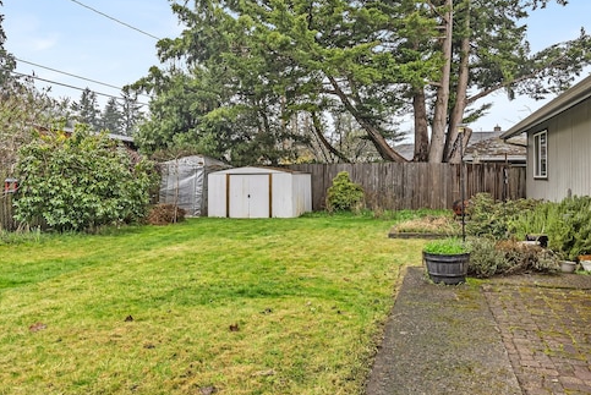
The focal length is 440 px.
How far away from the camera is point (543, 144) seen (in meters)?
9.99

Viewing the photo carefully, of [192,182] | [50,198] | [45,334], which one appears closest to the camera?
[45,334]

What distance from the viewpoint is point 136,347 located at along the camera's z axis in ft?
10.5

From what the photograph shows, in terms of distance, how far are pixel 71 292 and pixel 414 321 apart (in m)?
3.59

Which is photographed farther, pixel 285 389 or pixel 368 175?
pixel 368 175

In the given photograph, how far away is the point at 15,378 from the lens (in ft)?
9.20

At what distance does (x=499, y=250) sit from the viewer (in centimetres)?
545

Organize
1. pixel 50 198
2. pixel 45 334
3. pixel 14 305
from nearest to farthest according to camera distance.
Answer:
pixel 45 334 → pixel 14 305 → pixel 50 198

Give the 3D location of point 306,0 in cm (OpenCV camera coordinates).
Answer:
(35, -625, 1352)

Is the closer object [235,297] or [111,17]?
[235,297]

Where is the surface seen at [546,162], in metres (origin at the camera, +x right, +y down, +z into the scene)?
(5.62, -0.79, 9.49)

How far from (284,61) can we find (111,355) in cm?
1255

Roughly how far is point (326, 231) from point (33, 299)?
6.00 m

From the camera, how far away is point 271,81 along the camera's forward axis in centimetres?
1466

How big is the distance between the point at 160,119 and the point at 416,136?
951 cm

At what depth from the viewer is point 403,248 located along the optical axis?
7368 millimetres

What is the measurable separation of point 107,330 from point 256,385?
163cm

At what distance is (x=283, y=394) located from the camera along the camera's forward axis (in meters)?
2.47

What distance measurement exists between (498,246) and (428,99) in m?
12.8

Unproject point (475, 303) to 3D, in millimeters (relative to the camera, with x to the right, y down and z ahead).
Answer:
(1668, 983, 4022)

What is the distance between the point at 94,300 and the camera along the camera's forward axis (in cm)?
453

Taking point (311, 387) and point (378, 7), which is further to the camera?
point (378, 7)

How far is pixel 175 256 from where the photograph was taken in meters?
6.91
